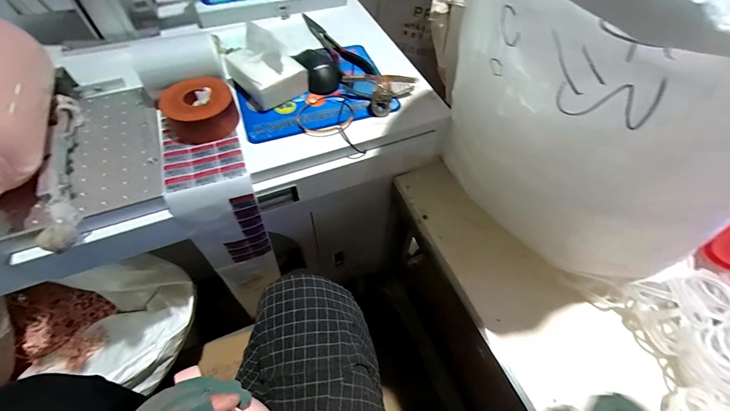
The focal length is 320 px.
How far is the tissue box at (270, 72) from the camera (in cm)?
53.6
